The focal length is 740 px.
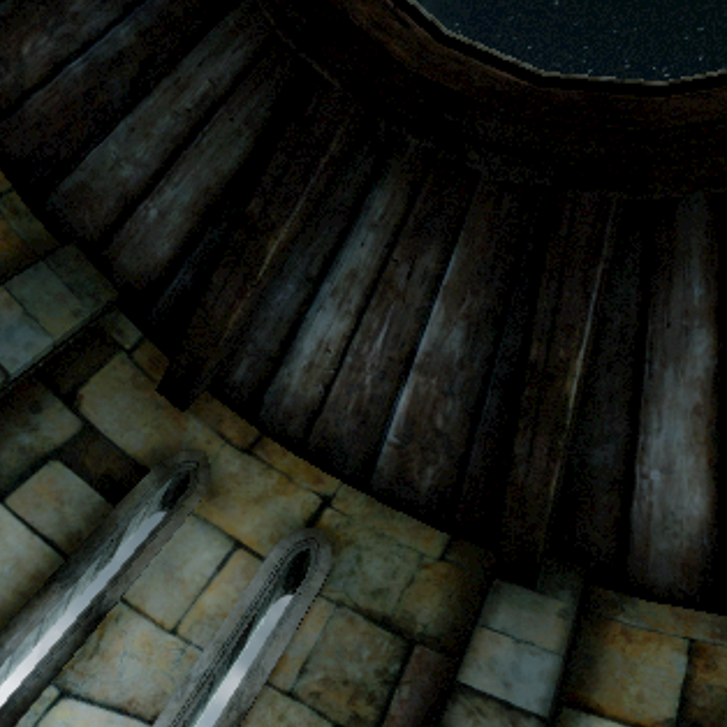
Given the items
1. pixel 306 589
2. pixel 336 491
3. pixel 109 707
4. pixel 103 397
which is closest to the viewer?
pixel 109 707

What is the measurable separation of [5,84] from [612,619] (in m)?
4.78

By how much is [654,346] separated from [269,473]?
2.51 m

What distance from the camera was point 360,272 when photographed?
4023mm

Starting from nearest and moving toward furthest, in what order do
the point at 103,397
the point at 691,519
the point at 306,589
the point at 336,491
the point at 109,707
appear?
the point at 109,707, the point at 691,519, the point at 306,589, the point at 103,397, the point at 336,491

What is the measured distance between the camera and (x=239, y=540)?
4.50 meters

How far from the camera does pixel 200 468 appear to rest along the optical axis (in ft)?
15.4

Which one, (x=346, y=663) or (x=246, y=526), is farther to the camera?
(x=246, y=526)

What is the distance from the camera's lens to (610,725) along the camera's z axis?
3.91 m

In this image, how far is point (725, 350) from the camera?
347 cm

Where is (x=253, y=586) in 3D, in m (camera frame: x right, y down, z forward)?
(-0.66, 1.30, 4.27)

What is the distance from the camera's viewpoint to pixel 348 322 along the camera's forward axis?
4.25 metres

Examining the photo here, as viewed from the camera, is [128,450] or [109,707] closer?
[109,707]

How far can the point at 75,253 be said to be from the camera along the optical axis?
189 inches

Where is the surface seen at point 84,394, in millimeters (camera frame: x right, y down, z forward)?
(-1794, 203, 4561)

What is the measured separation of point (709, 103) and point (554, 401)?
1.42 m

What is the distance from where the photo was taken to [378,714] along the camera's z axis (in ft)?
12.9

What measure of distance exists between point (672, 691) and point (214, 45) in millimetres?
4031

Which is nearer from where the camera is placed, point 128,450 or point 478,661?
point 478,661

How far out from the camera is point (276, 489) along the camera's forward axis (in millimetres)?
4844

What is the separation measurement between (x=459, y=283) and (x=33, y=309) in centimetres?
262

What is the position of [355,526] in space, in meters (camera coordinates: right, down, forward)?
(-0.08, 1.06, 4.81)

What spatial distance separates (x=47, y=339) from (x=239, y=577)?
1.88 m
